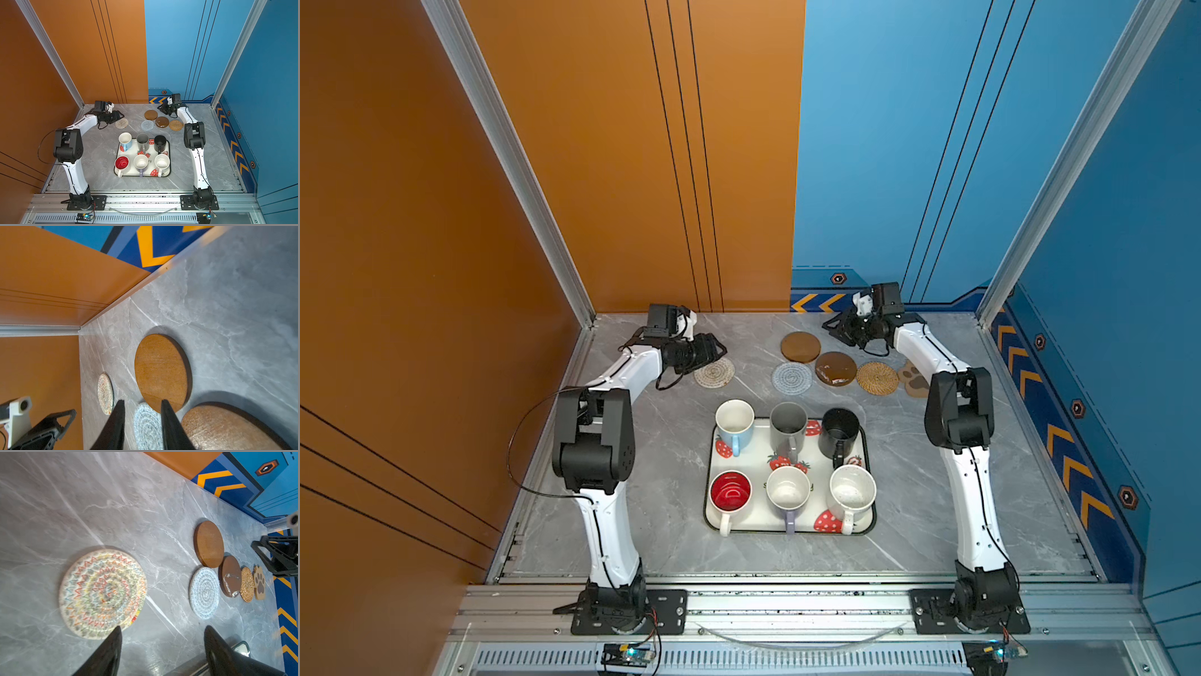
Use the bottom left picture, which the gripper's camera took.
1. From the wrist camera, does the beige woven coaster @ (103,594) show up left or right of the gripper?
Left
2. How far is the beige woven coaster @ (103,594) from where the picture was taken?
~15.9 centimetres
